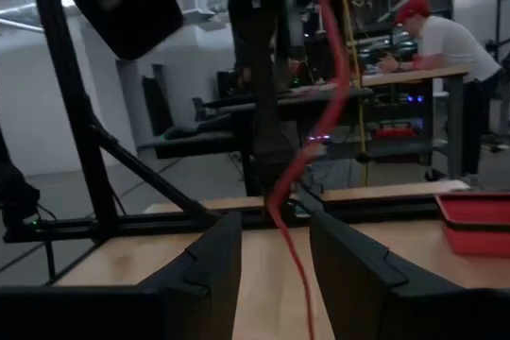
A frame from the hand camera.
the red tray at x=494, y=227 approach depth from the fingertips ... 23.5 cm
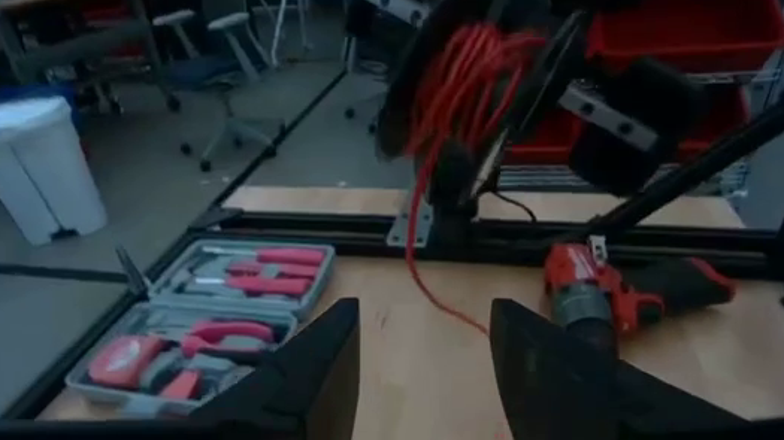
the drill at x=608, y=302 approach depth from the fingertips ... 30.8 cm
